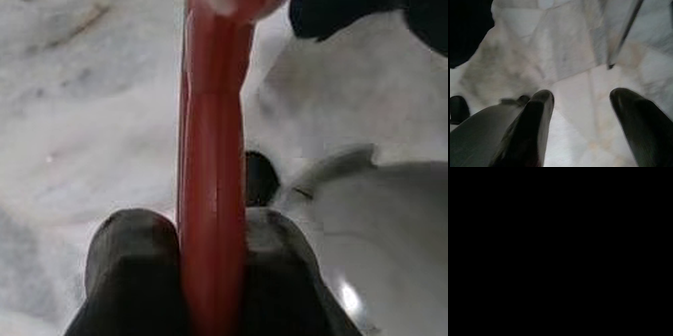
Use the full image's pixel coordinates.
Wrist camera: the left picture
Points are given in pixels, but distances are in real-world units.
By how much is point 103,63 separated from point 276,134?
21.3 centimetres

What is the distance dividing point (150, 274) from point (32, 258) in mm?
601

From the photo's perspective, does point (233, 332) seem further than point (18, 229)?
No

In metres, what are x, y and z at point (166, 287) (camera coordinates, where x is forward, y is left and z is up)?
(0.066, 0.007, -0.015)

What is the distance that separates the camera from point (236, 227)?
6.9 centimetres

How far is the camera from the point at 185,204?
0.070 metres

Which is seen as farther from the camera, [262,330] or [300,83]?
[300,83]

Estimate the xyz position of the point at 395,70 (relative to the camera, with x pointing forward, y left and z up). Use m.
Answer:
(0.633, -0.186, 0.108)

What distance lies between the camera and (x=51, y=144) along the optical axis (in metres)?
0.619

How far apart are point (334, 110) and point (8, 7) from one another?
0.393m

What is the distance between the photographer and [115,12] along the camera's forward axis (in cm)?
62.2

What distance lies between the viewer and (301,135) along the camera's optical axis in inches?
24.78

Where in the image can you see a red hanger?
(213,149)

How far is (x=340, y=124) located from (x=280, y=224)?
0.564 metres

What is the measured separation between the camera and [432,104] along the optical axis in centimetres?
63.6

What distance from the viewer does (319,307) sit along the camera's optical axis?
0.216 ft

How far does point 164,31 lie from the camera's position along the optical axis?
62.3 centimetres
